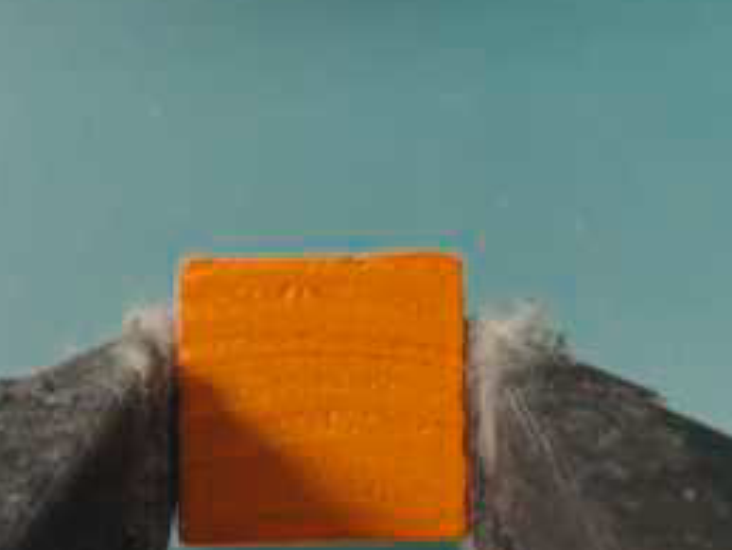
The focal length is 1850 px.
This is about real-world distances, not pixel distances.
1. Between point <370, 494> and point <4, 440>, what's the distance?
The distance is about 3.1 centimeters.
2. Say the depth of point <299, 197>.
It's 33.3 centimeters away.
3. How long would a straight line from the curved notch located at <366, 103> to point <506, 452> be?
This image doesn't seem to have a curved notch in it.
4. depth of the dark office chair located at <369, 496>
I can't answer that: there isn't a dark office chair in the photo.
